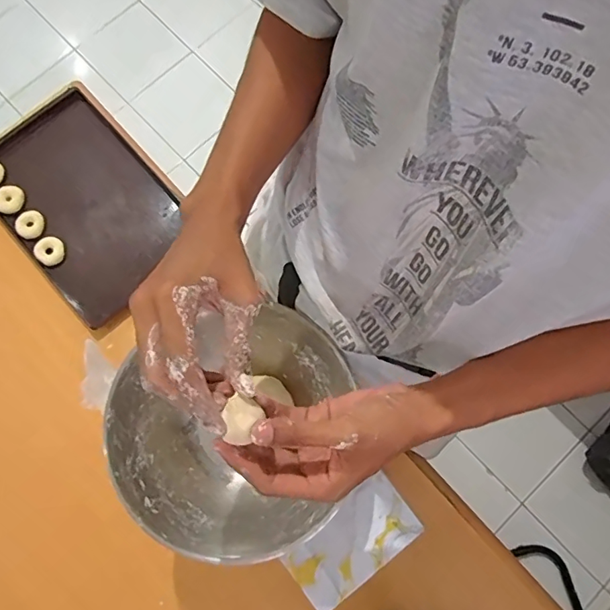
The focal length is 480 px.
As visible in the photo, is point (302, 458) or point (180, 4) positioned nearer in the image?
point (302, 458)

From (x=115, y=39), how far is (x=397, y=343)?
1.725 metres

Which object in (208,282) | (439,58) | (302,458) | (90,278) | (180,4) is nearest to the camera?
(439,58)

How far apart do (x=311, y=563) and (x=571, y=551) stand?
1.115 meters

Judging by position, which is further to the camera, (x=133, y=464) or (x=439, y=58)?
(x=133, y=464)

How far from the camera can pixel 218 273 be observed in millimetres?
335

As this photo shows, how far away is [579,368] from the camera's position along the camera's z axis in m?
0.359

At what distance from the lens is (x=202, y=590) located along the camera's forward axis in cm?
83.5

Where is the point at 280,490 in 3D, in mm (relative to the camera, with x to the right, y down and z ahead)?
(-18, 132, 339)

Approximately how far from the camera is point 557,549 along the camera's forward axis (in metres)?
1.318

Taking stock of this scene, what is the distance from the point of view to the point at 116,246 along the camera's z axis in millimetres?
801

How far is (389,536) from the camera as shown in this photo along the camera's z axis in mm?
565

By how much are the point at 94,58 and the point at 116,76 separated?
0.317 feet

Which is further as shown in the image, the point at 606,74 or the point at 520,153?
the point at 520,153

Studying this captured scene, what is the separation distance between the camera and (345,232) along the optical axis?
0.397m

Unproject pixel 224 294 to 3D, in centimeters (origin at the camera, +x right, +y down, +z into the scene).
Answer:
(-5.5, -0.7, 33.0)

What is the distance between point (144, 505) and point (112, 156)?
0.609m

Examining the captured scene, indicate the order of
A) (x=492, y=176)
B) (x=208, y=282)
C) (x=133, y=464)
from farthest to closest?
(x=133, y=464), (x=208, y=282), (x=492, y=176)

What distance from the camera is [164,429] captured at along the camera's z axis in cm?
55.8

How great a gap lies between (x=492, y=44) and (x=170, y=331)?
23.4 centimetres

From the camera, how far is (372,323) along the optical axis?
0.426m

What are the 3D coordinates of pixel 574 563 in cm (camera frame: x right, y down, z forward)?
(72.9, 70.1, 131.8)

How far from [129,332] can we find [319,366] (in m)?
0.357
